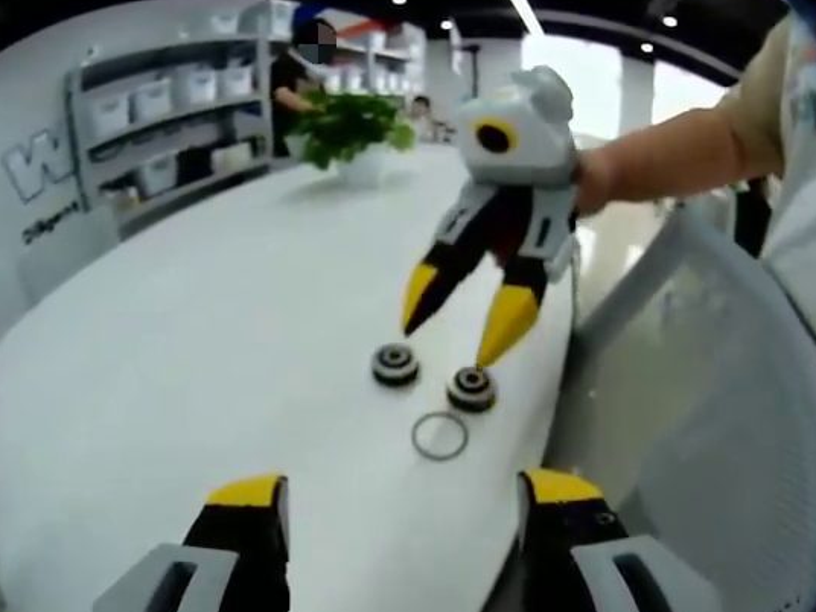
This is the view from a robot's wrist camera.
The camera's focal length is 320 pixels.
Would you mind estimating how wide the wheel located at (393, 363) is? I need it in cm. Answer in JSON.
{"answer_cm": 4.0}
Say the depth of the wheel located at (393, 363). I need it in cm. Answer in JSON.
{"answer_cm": 28.3}
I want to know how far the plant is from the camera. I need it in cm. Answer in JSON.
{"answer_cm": 70.3}
